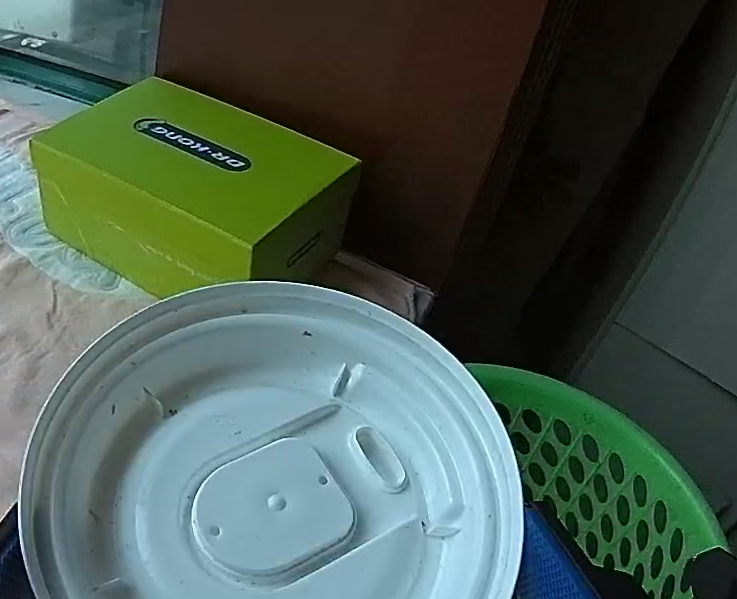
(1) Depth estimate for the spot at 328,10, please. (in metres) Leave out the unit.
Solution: 0.429
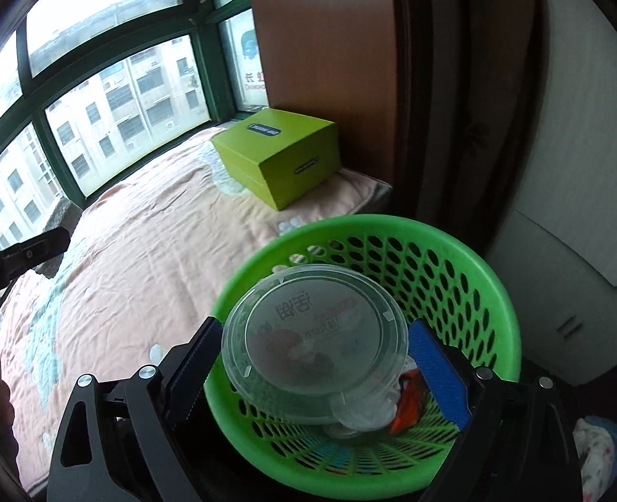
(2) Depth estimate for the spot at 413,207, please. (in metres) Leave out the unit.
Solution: 0.451
